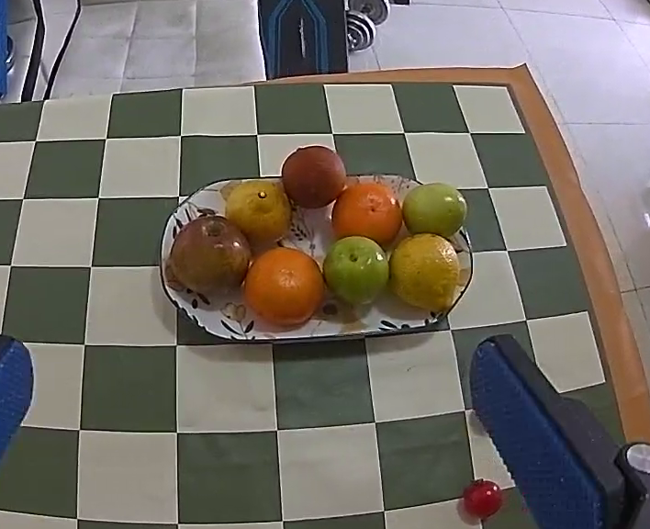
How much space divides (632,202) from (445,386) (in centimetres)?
141.5

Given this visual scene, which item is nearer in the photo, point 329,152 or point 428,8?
point 329,152

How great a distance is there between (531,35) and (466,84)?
1.508 m

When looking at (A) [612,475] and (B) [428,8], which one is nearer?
(A) [612,475]

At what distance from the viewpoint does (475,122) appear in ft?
2.035

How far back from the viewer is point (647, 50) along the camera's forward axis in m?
1.987

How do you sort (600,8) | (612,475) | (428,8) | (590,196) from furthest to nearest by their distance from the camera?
(600,8)
(428,8)
(590,196)
(612,475)

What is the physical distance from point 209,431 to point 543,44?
193.9 centimetres

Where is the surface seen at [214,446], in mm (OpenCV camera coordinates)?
(-83, 146, 424)

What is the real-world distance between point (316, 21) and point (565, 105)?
885 mm

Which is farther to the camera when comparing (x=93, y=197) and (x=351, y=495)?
(x=93, y=197)

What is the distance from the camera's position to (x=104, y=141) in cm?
54.1

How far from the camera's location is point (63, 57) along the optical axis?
973 millimetres

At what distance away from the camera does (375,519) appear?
1.363 ft

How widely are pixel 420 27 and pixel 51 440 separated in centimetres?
178.9

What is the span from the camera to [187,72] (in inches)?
39.27

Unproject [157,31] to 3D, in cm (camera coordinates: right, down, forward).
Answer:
(-33.9, -47.3, 104.3)

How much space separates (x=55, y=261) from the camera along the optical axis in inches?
18.65

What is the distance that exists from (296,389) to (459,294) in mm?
159

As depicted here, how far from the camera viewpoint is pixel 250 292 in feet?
1.448

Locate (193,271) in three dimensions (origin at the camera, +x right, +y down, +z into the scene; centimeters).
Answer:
(-10.3, 0.6, 43.3)

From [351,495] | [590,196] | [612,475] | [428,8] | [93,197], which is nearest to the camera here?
[612,475]

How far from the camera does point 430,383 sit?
0.474m
